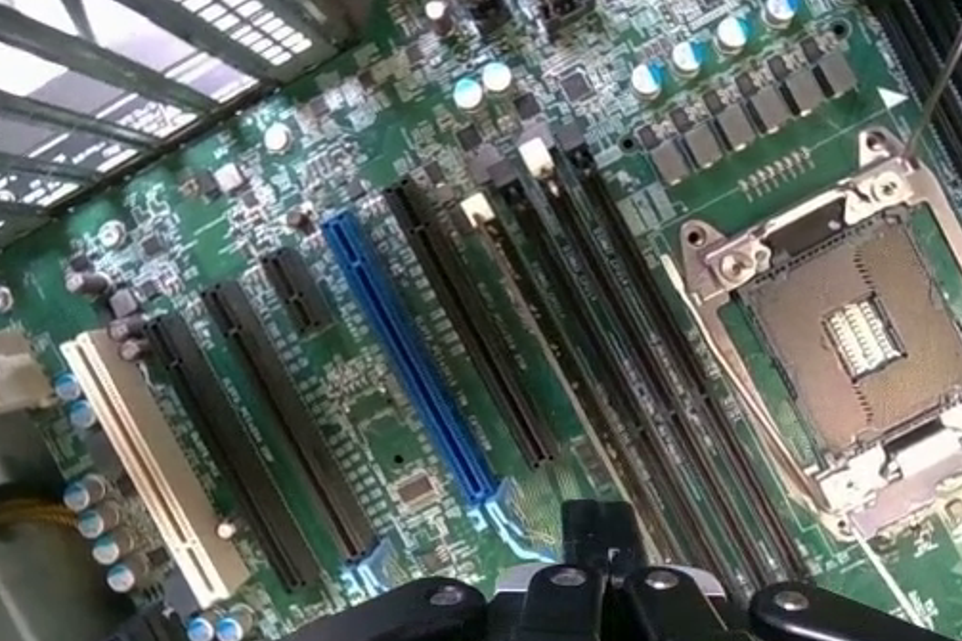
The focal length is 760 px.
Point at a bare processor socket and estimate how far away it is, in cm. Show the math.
Location: (857, 330)
Edge pixels: (795, 207), (941, 487)
Span in pixels = √((941 - 795)² + (487 - 207)²) = 316 px
Physical span ≈ 8.6 cm
Depth = focal length × physical span / span in pixels = 760 × 8.6 / 316 = 20.7 cm
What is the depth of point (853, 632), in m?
0.10
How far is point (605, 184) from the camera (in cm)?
20.9
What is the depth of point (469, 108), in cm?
21.0
